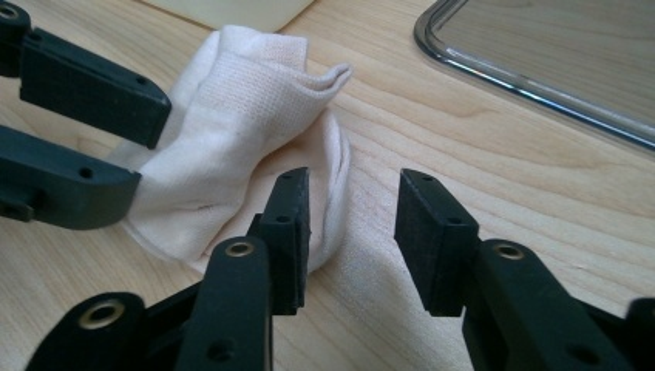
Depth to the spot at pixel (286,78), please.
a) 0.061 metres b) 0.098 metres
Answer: b) 0.098 metres
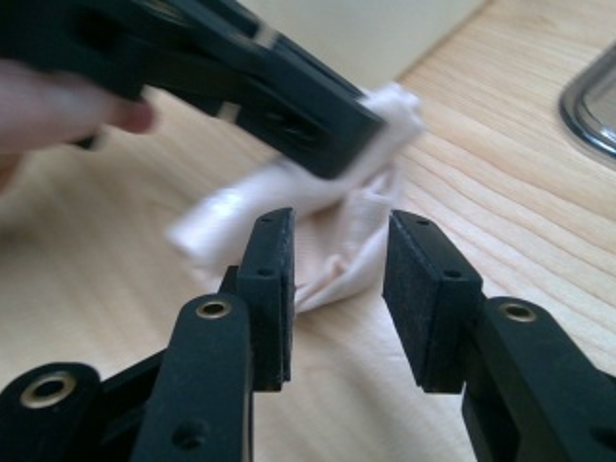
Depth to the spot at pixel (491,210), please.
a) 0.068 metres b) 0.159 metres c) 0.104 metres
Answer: b) 0.159 metres
